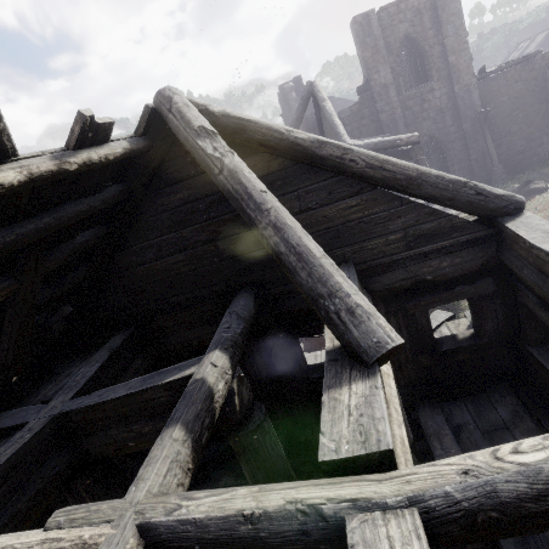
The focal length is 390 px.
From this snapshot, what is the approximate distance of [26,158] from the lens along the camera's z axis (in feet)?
11.9

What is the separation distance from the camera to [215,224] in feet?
20.9

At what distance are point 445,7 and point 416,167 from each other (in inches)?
944

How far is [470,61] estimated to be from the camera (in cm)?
2428

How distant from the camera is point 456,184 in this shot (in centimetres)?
560

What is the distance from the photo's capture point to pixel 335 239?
6187 millimetres

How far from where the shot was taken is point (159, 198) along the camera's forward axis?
637 centimetres

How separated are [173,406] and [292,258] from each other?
223 cm

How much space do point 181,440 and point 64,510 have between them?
3.13 ft

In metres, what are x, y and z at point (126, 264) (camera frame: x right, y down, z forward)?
(-2.62, -0.17, 6.82)

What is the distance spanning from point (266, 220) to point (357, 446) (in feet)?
7.86

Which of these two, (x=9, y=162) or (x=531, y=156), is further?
(x=531, y=156)

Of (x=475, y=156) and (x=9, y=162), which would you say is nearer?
(x=9, y=162)

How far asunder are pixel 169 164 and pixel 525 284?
18.3 feet

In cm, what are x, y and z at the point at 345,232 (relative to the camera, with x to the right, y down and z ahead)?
(110, -64, 613)

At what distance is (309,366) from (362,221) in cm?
323

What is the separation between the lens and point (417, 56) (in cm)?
2873

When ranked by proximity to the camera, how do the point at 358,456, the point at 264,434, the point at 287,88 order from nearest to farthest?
the point at 358,456 < the point at 264,434 < the point at 287,88

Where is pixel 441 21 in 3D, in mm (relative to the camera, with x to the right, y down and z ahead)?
(9736, -14761, 23709)

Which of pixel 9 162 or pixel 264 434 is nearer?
pixel 9 162

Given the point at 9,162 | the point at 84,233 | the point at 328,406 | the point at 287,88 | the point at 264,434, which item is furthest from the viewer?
the point at 287,88

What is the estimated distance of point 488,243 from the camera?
6028mm

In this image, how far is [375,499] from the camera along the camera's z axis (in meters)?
2.11
